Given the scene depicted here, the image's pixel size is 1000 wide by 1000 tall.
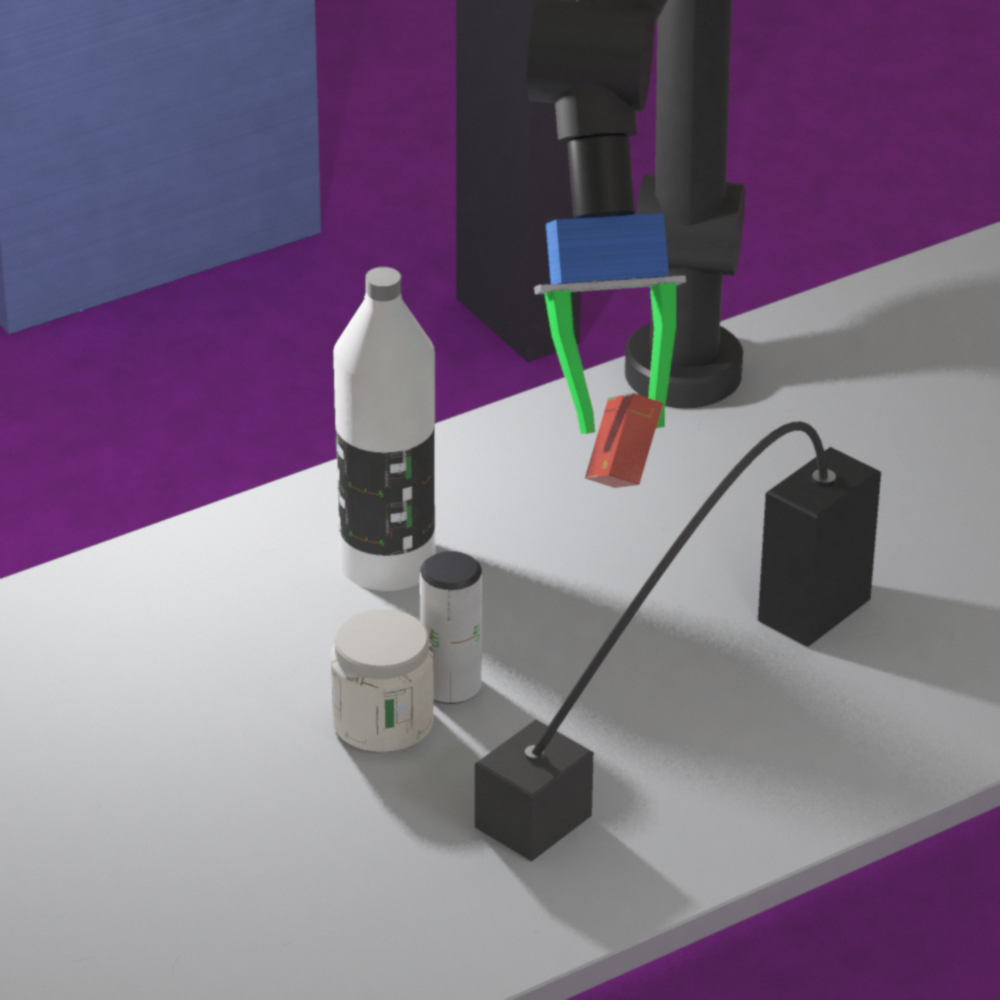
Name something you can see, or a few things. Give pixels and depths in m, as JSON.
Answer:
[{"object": "jar", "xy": [382, 681], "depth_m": 3.066}, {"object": "box", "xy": [623, 440], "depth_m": 3.022}]

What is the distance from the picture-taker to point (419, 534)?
327.3 centimetres

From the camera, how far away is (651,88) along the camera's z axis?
17.662ft

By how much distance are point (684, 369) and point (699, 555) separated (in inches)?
10.00

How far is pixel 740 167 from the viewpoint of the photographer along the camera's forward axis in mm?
5204

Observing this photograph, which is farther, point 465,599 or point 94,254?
point 94,254

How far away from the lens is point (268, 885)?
298.0 centimetres

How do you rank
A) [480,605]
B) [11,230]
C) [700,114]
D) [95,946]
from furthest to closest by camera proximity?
[11,230] → [700,114] → [480,605] → [95,946]

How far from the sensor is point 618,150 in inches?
119.92

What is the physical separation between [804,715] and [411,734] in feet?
1.13

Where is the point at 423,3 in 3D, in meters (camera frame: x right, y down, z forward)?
(-0.118, -0.764, 5.588)

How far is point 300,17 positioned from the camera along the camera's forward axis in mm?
4836

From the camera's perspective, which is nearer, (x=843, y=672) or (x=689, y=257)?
(x=843, y=672)

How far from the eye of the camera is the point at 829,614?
10.621ft

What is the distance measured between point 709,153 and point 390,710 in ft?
2.12

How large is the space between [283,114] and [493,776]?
6.831 feet

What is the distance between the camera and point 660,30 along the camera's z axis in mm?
3291

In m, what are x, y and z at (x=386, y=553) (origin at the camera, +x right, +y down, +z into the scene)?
(-0.102, 0.048, 3.271)
